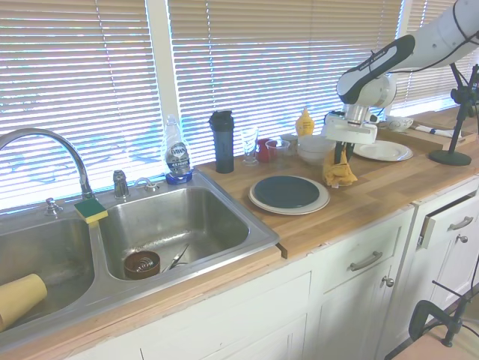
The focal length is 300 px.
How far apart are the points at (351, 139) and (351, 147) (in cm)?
3.0
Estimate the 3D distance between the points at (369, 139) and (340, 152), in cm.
11.0
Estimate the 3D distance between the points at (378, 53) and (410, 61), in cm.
8.6
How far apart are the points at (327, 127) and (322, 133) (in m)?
0.02
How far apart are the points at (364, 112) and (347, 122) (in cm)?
5.8
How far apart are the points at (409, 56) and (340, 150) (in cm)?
38.4
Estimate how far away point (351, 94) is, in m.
0.85
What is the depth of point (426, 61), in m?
0.70
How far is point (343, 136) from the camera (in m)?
1.01
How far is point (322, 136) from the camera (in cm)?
100.7
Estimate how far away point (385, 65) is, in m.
0.75
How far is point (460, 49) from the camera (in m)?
0.65
